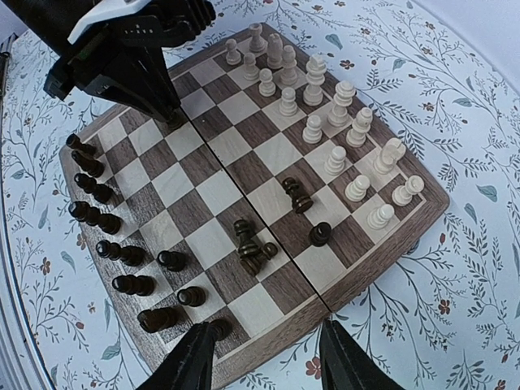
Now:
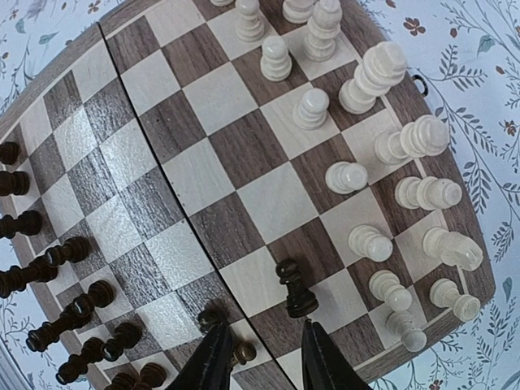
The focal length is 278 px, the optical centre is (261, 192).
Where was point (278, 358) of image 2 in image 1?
[295, 258]
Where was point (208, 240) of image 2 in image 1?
[238, 178]
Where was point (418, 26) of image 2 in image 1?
[349, 63]
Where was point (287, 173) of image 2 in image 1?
[280, 137]
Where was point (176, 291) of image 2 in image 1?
[217, 216]
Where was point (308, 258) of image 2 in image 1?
[301, 180]
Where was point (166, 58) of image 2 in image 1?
[206, 91]
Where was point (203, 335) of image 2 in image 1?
[237, 245]
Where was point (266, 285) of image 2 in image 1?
[278, 201]
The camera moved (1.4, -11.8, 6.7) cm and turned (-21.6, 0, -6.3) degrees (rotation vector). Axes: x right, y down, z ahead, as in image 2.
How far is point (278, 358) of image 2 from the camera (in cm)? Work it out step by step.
Same point in image 1: (295, 258)
Lens distortion: too large to triangulate
Depth by eye ≈ 13.6 cm
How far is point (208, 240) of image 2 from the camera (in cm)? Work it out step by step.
Same point in image 1: (238, 178)
Lens distortion: small
Without the rotation = (238, 178) rotated by (21.6, 0, 6.3) degrees = (244, 63)
Disparity in y = 63 − 240 = -177 px
Pixels from centre = 63 − 192 = -129 px
Depth = (focal length × move down − pixels from centre × move ahead) ÷ disparity = (278 × (-11.8) − (-129) × 6.7) ÷ (-177) = (-3280.4 − (-864.3)) ÷ (-177) = -2416.1 ÷ (-177) = 13.7 cm
